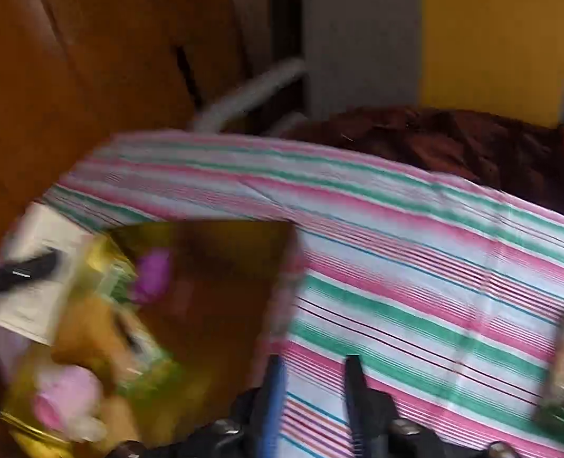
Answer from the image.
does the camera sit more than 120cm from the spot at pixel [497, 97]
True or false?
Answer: False.
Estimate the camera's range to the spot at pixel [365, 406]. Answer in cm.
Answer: 7.8cm.
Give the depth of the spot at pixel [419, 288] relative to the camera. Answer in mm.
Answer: 261mm.
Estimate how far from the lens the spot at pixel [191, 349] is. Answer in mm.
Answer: 275mm.
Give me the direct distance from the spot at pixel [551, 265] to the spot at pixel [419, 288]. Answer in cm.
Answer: 15.1cm.
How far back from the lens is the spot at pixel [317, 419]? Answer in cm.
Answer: 20.2cm.
